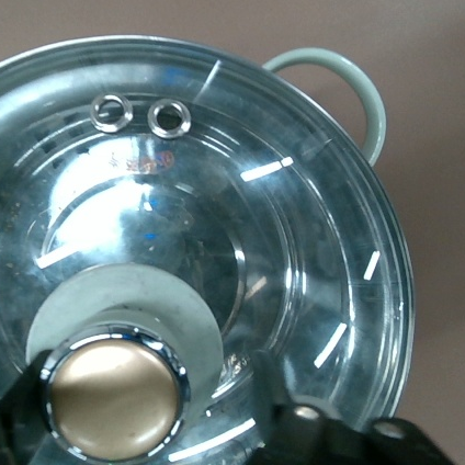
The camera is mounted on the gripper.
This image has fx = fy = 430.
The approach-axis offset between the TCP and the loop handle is 72 mm.
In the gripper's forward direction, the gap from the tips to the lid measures 37 mm.
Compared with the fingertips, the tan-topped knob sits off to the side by 9 mm to the left.
